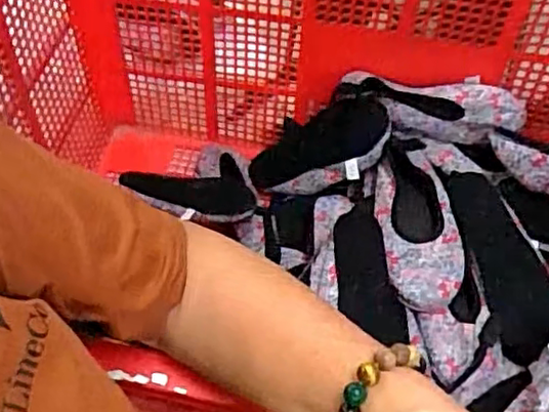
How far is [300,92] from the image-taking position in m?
1.083

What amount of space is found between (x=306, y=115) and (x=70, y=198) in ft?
2.718

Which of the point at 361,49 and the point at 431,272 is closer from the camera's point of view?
the point at 431,272

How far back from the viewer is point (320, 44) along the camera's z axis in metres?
1.006

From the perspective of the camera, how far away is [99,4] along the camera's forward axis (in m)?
1.023

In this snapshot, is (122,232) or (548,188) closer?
(122,232)

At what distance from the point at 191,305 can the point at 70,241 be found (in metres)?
0.086

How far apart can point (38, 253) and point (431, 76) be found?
0.822 m

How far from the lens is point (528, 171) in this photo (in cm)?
92.6

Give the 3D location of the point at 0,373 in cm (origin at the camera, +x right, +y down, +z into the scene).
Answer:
(-9.2, 5.6, 22.0)

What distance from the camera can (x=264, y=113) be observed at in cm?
112.6

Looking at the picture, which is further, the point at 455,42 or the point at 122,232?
the point at 455,42

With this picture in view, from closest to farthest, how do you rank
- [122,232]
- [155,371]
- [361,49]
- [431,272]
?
[122,232] → [155,371] → [431,272] → [361,49]

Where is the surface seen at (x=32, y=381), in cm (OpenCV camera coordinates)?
(-8.4, 6.1, 22.8)

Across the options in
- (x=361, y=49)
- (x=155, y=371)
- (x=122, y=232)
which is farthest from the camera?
(x=361, y=49)

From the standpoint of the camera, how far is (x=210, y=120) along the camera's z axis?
3.784 ft

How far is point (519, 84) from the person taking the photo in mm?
985

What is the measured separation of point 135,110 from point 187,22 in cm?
21.1

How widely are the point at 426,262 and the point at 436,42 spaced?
31.3cm

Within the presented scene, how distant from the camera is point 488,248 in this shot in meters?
0.993

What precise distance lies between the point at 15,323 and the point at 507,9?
0.835 m

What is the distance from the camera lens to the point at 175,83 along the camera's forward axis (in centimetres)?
111.0

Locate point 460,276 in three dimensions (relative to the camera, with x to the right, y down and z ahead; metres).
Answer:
(0.245, 0.092, 0.894)
